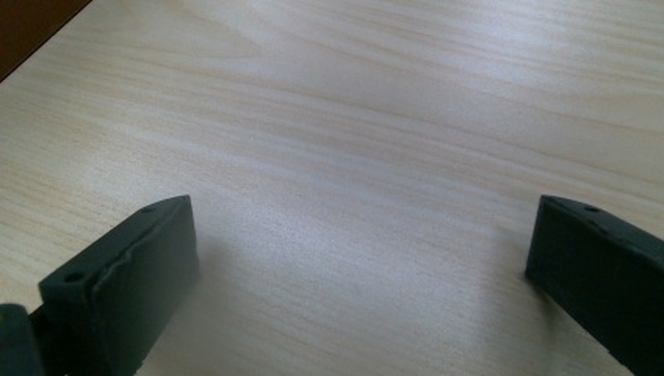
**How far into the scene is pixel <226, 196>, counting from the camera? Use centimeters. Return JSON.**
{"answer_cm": 10.6}

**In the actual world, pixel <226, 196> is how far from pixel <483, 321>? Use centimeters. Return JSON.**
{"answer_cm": 8.2}

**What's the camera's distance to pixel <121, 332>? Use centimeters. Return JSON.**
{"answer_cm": 5.5}

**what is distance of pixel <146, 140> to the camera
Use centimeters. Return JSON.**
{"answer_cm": 11.5}

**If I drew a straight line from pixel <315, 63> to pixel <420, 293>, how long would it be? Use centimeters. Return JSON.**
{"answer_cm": 9.1}

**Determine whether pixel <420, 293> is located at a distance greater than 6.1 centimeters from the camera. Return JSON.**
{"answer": true}

